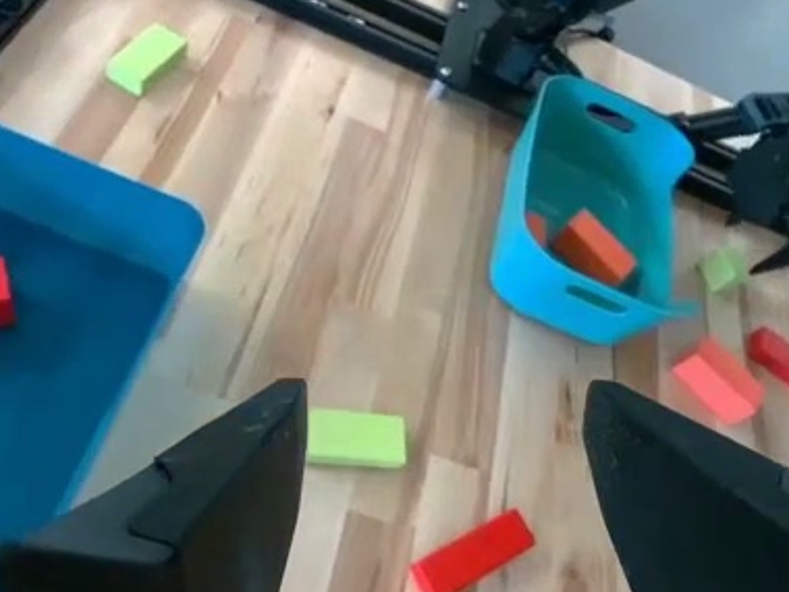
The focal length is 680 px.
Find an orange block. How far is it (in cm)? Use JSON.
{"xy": [713, 372], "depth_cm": 51.5}
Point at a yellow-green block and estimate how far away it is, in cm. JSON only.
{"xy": [154, 48], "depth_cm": 50.0}
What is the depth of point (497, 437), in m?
0.452
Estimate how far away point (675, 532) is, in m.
0.079
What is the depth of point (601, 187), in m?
0.609
